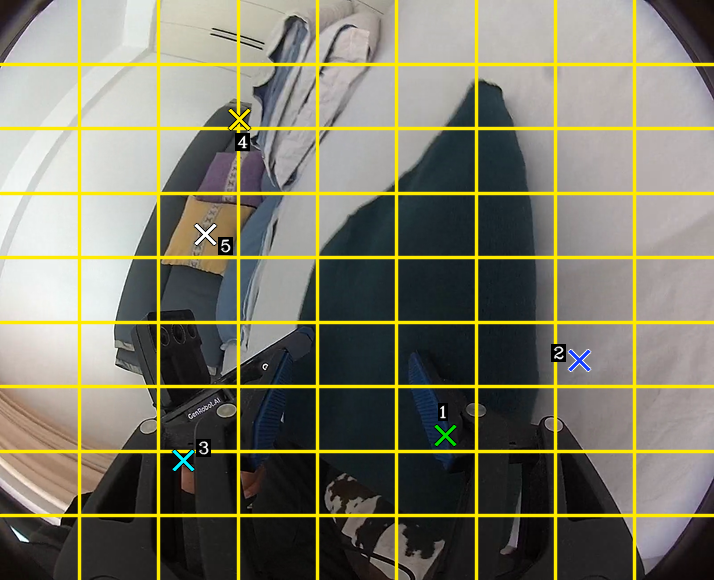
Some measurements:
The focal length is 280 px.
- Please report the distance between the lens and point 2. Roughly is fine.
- 0.1m
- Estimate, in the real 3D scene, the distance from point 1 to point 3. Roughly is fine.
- 0.1m
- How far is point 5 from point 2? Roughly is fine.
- 1.7m
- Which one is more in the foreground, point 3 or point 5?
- point 3
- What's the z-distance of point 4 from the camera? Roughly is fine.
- 1.8m
